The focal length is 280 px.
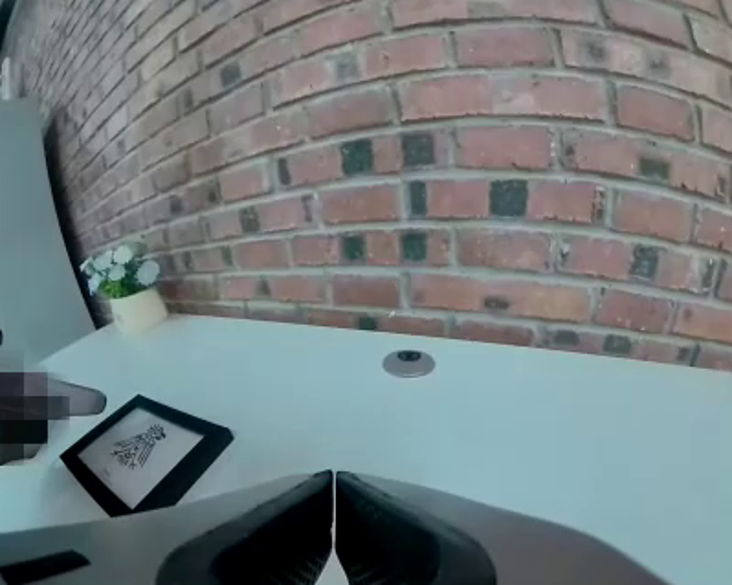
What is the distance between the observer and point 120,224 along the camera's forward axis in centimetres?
55.5

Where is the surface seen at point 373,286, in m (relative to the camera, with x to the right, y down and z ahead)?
(0.010, -0.008, 0.393)

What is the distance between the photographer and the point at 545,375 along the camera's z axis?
265mm

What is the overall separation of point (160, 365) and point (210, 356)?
80 mm

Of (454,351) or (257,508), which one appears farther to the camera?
(454,351)

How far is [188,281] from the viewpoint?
52.5 centimetres

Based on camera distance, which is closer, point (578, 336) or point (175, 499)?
point (175, 499)

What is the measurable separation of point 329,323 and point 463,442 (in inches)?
11.38

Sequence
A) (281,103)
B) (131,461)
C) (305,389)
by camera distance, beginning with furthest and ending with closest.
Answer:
(281,103) → (305,389) → (131,461)

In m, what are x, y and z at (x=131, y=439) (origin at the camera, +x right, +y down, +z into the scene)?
(-0.218, 0.129, 0.182)

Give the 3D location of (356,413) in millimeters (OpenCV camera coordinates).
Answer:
(-7, 107, 232)

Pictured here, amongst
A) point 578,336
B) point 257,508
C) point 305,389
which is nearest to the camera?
point 257,508

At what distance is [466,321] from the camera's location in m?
0.36

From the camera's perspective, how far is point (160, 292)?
1.889 ft

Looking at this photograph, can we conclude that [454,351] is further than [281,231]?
No

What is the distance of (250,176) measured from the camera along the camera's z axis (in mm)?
399

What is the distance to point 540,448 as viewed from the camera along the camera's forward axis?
0.18 metres

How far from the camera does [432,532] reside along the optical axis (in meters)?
0.06

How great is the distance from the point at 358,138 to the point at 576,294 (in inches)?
12.70

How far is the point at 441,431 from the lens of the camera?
0.674 feet

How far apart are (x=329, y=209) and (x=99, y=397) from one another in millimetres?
348

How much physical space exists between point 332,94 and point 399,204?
16.4 centimetres

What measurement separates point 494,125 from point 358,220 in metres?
0.20
